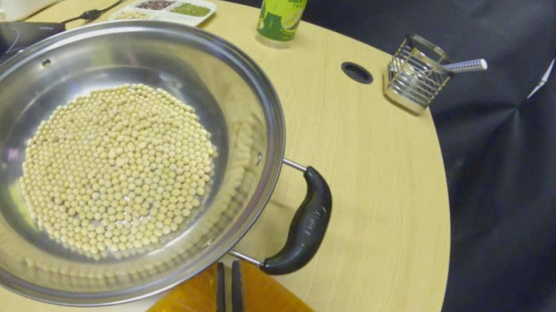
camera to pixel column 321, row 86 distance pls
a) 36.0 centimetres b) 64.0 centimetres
a) 36.0 centimetres
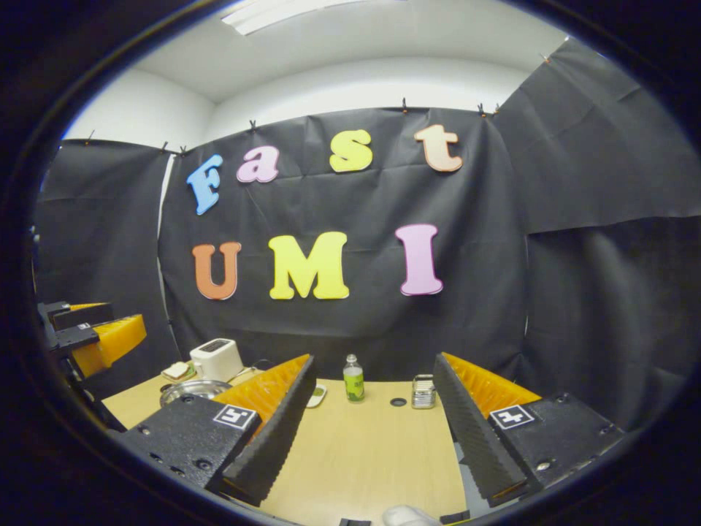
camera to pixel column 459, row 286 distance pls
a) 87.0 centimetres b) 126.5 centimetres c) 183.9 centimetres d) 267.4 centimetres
a) 87.0 centimetres
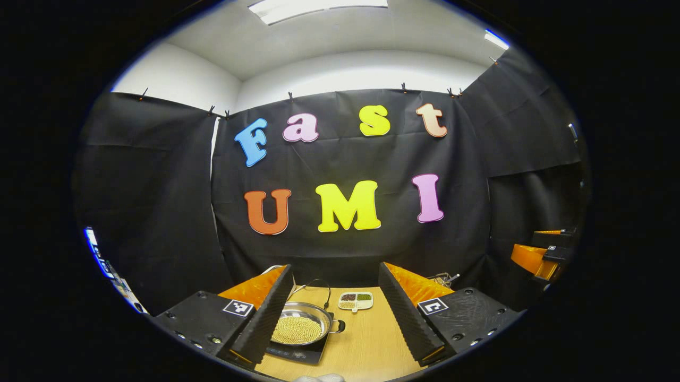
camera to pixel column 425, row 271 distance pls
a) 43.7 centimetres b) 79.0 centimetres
b) 79.0 centimetres
